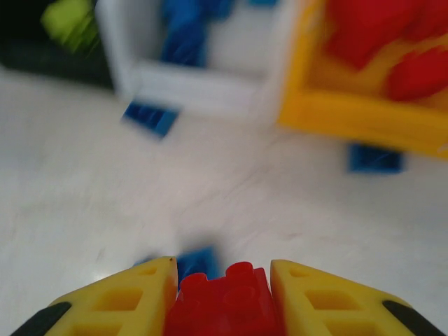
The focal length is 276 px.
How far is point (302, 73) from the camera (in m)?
0.161
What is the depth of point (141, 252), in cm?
22.6
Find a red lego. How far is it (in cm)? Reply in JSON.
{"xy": [225, 302], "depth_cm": 7.4}
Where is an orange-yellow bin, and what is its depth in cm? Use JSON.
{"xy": [364, 120], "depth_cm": 16.7}
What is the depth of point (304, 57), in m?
0.153
